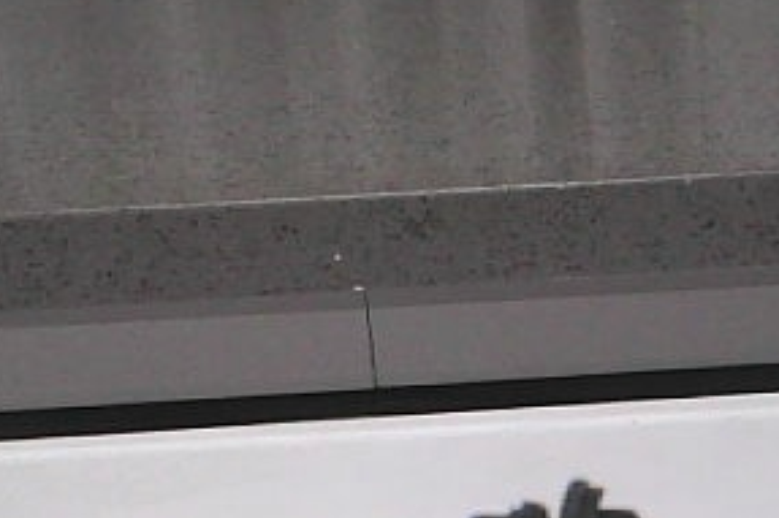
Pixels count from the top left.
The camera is 26.3 cm above the table.
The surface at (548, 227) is 8.0 cm above the table.
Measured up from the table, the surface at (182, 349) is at 3.2 cm.
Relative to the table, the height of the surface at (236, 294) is 5.9 cm.
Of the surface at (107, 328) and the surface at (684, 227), the surface at (684, 227) is higher.
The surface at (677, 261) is 6.2 cm above the table.
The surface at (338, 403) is 0.0 cm above the table.
